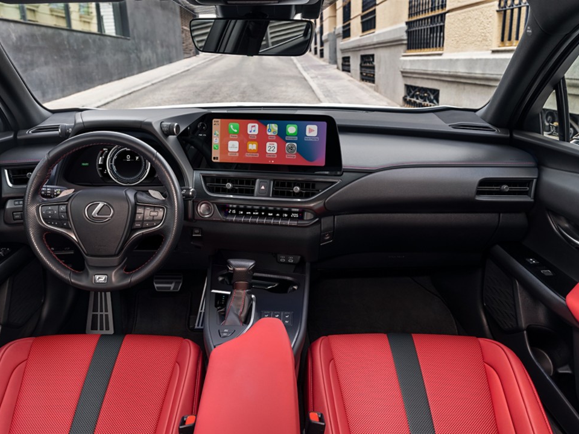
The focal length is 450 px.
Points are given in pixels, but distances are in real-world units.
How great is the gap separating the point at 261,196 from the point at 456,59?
5.67 meters

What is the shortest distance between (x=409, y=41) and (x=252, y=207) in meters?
8.27

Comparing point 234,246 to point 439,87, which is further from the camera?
point 439,87

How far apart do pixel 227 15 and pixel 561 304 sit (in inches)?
73.7

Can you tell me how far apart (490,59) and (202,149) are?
4.86m

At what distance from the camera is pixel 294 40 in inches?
88.5

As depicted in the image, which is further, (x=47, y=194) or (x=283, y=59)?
(x=283, y=59)

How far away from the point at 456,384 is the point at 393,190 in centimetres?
96

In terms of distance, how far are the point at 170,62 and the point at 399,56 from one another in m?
12.7

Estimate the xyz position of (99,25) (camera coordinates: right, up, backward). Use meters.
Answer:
(-5.40, 5.47, -12.44)

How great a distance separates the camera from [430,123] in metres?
2.54

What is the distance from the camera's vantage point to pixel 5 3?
7.20 ft

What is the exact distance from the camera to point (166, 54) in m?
19.1

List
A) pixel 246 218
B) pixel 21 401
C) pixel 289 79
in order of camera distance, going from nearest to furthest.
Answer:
pixel 21 401 < pixel 246 218 < pixel 289 79

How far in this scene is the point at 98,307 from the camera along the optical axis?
2.75 metres

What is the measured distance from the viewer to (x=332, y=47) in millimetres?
21396

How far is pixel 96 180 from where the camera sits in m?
2.26

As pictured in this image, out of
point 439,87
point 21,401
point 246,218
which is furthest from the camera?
point 439,87

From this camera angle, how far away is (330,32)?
21629 millimetres

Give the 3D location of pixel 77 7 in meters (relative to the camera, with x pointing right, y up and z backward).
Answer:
(-5.25, 5.19, -10.78)

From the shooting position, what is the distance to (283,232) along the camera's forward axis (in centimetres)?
229

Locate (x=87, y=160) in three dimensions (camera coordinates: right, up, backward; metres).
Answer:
(-1.04, 0.29, -2.24)

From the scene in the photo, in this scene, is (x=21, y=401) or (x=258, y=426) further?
(x=21, y=401)
